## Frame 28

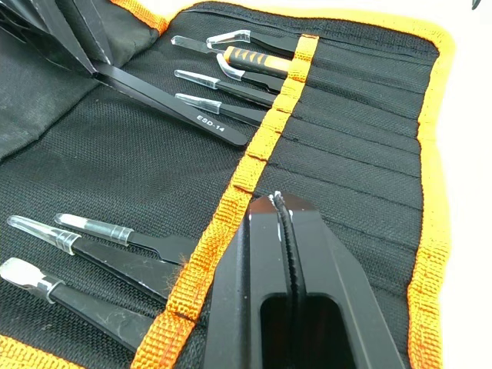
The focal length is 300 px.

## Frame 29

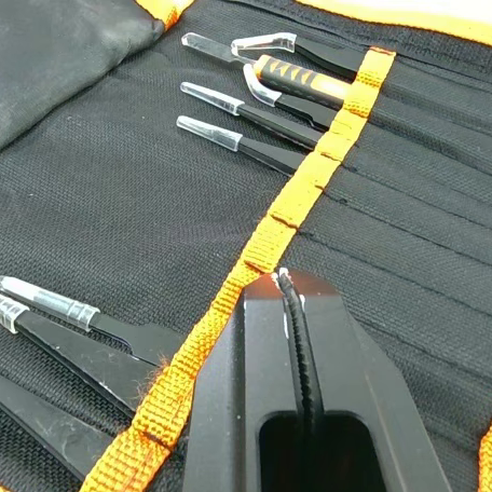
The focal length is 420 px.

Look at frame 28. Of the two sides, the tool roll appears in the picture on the right.
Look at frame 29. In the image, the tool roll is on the left.
